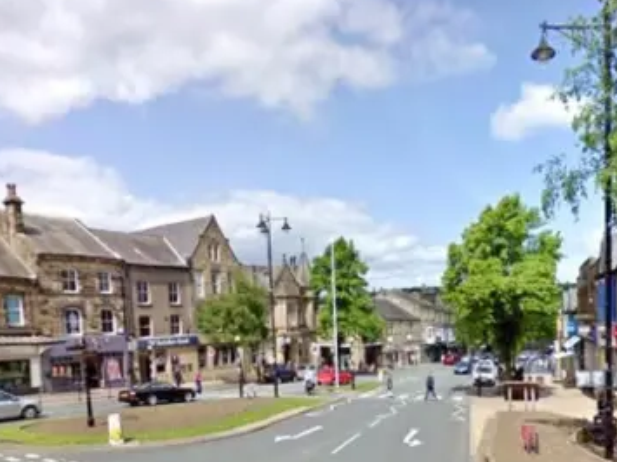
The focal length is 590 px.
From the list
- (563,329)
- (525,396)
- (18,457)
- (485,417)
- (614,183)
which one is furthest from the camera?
(563,329)

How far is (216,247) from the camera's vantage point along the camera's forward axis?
162ft

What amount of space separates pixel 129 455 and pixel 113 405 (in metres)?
14.7

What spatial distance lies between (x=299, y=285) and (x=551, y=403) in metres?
33.7

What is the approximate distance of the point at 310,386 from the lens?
3454 centimetres

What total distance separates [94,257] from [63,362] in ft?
23.5

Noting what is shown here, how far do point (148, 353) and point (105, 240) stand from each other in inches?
355

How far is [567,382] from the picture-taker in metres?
38.2

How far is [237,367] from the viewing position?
159 feet

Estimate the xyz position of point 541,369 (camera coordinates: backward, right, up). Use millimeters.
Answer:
(-52041, 20315, -12150)

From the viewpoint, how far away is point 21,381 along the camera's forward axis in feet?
115

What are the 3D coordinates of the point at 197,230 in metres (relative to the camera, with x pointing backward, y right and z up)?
(-48.55, -9.24, 0.03)

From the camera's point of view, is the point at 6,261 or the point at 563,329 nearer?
the point at 6,261

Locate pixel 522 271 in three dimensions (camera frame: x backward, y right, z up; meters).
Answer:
(-30.48, 10.86, -2.12)

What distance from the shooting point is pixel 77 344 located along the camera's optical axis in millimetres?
37343

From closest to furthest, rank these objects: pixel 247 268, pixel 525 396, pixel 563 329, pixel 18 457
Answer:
pixel 18 457 < pixel 525 396 < pixel 563 329 < pixel 247 268

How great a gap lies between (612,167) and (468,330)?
2253 centimetres

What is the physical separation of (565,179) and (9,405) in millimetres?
22079

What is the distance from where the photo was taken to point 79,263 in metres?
38.9

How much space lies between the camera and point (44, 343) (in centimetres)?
3559

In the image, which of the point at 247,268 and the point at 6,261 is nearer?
the point at 6,261

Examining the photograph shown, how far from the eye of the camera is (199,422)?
20.5 meters

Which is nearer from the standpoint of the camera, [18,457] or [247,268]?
[18,457]
